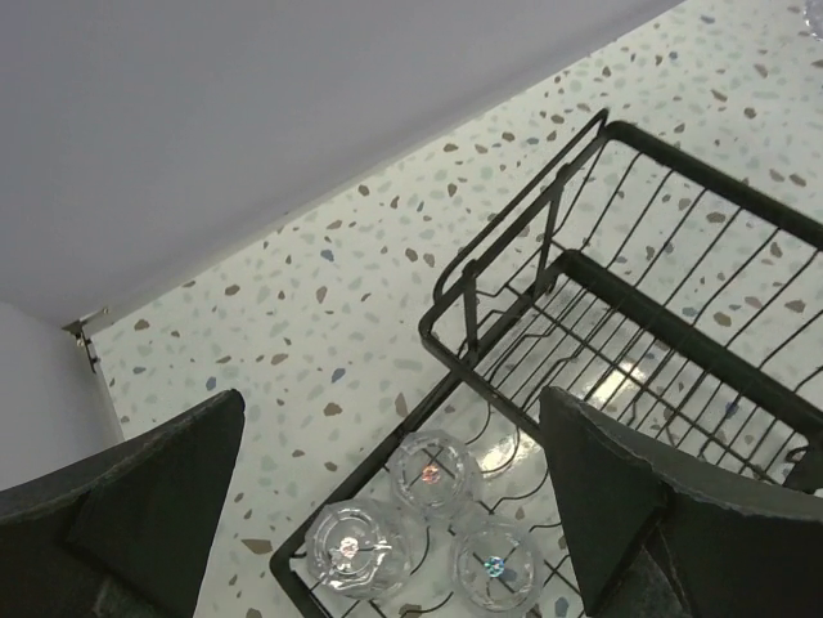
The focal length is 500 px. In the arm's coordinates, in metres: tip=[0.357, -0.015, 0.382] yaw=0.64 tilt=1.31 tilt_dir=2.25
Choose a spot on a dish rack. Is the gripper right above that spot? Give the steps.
Dish rack: pixel (607, 292)
Where the gripper would land: (453, 499)
Offset right in the picture ~ 0.156 m
Offset up in the picture ~ 0.198 m
Picture right, in the arm's axes = (cos(yaw), sin(yaw)) = (cos(0.64), sin(0.64)) = (0.802, 0.597)
Picture up, in the arm's axes = (-sin(yaw), cos(yaw)) = (-0.597, 0.802)
Move = offset right * picture right + offset up * picture up = 0.156 * (0.802, 0.597) + 0.198 * (-0.597, 0.802) = (0.007, 0.252) m
Target = tip + move = (0.357, -0.015) + (0.007, 0.252) = (0.364, 0.237) m
Distance to move = sqrt(0.007**2 + 0.252**2) = 0.252 m
Lined up (within 0.02 m)? 0.252 >= 0.02, so no
